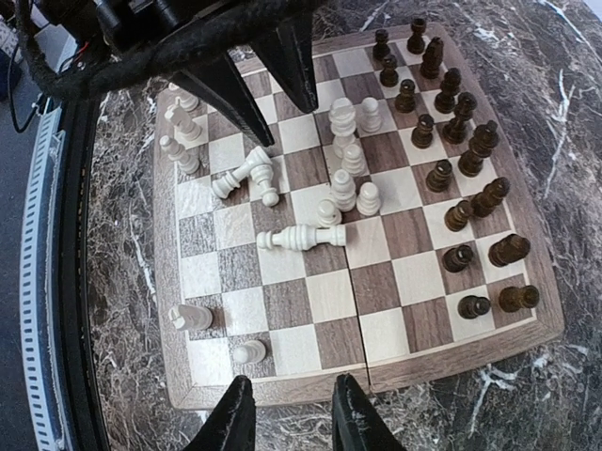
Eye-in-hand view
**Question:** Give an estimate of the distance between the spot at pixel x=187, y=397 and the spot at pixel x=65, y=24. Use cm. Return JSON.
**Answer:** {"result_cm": 51.7}

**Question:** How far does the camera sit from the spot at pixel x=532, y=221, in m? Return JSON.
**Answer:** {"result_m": 0.184}

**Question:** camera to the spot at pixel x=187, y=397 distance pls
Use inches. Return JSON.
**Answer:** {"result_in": 7.9}

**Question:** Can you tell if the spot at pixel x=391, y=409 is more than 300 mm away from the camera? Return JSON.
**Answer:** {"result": false}

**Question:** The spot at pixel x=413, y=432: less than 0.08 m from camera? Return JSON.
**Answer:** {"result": false}

